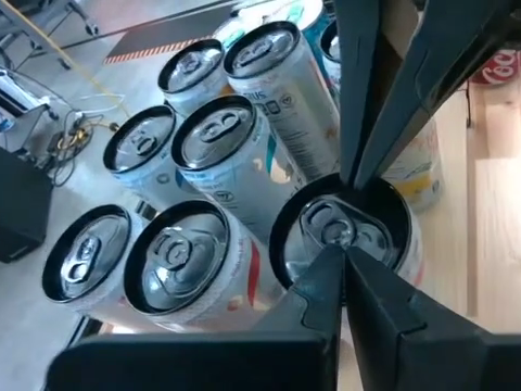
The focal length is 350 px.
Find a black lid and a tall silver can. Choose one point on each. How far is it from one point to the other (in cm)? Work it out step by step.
Black lid: pixel (139, 139), depth ≈ 21.6 cm
Tall silver can: pixel (269, 64), depth ≈ 21.4 cm
Gap in the image plane ≈ 9.2 cm
Depth gap = 21.6 - 21.4 = 0.2 cm
Distance = √(gap in the image plane² + depth gap²) = √(9.2² + 0.2²) = 9.2 cm
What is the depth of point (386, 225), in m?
0.123
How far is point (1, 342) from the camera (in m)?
1.728
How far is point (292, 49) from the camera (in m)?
0.211
